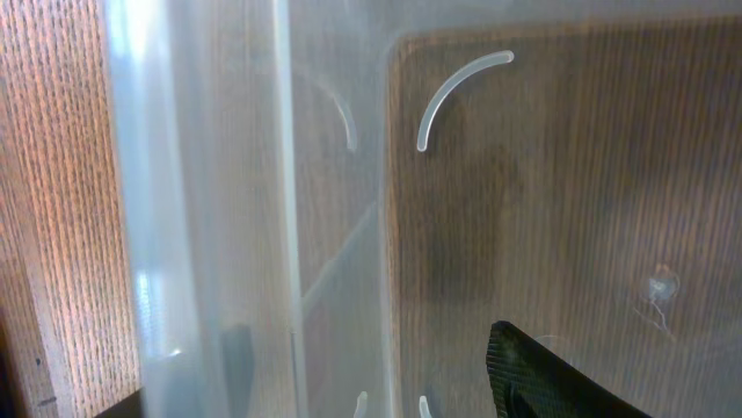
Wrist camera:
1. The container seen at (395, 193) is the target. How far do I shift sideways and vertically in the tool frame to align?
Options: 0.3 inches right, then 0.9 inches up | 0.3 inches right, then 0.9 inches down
0.3 inches right, then 0.9 inches up
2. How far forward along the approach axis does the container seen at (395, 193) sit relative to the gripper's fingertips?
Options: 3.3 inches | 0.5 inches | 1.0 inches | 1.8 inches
1.8 inches
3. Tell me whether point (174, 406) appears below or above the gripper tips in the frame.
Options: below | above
below
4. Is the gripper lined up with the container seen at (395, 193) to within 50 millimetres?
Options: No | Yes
Yes
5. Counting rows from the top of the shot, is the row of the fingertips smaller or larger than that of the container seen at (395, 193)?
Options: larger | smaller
larger
